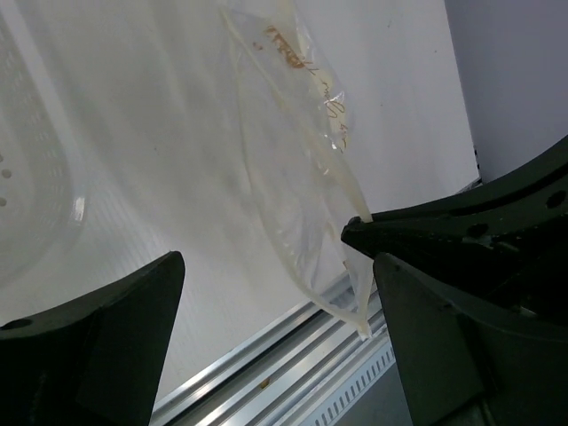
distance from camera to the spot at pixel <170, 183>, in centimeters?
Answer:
I'd estimate 32 cm.
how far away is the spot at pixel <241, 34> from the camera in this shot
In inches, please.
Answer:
Somewhere near 14 in.
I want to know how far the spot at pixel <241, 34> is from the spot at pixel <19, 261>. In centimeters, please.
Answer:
That's roughly 29 cm.
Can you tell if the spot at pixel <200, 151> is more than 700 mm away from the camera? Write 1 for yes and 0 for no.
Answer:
0
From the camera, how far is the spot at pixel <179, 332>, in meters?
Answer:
Close to 0.32 m.
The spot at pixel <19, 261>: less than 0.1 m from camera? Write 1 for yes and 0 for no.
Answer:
0
